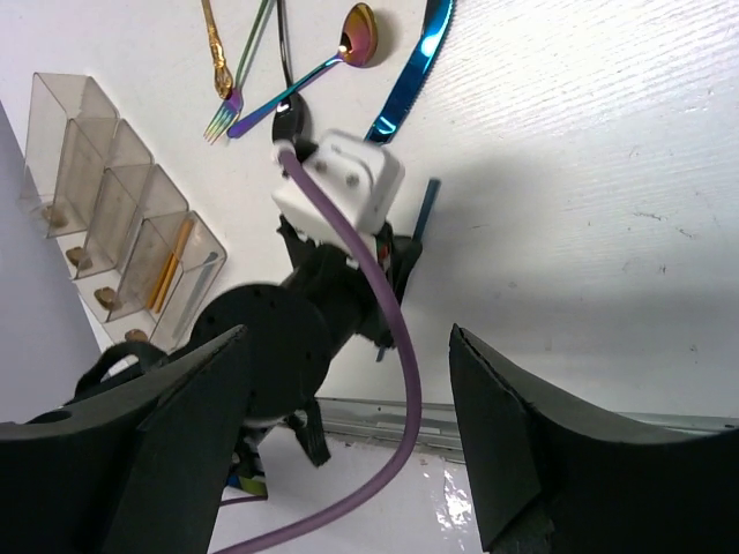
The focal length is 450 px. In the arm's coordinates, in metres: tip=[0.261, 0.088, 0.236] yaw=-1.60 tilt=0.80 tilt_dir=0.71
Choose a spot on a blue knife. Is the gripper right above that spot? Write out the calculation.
Blue knife: pixel (424, 58)
Going straight down, the gripper lands at: (538, 224)
Gap right in the picture ≈ -0.093 m
Gap up in the picture ≈ 0.114 m
Picture right, in the arm's axes = (cos(yaw), sin(yaw)) = (cos(-1.60), sin(-1.60)) = (-0.029, -1.000)
Picture up, in the arm's axes = (-sin(yaw), cos(yaw)) = (1.000, -0.029)
Move = gap right × picture right + gap up × picture up = -0.093 × (-0.029, -1.000) + 0.114 × (1.000, -0.029) = (0.117, 0.090) m
Target = tip + move = (0.261, 0.088) + (0.117, 0.090) = (0.378, 0.178) m
Length of the move = √(0.117² + 0.090²) = 0.148 m
Lined up (within 0.02 m)? 0.148 ≥ 0.02, so no
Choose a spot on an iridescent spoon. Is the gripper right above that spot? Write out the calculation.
Iridescent spoon: pixel (358, 45)
Going straight down, the gripper lands at: (538, 224)
Gap right in the picture ≈ -0.142 m
Gap up in the picture ≈ 0.125 m
Picture right, in the arm's axes = (cos(yaw), sin(yaw)) = (cos(-1.60), sin(-1.60)) = (-0.029, -1.000)
Picture up, in the arm's axes = (-sin(yaw), cos(yaw)) = (1.000, -0.029)
Move = gap right × picture right + gap up × picture up = -0.142 × (-0.029, -1.000) + 0.125 × (1.000, -0.029) = (0.129, 0.138) m
Target = tip + move = (0.261, 0.088) + (0.129, 0.138) = (0.390, 0.226) m
Length of the move = √(0.129² + 0.138²) = 0.189 m
Lined up (within 0.02 m)? 0.189 ≥ 0.02, so no
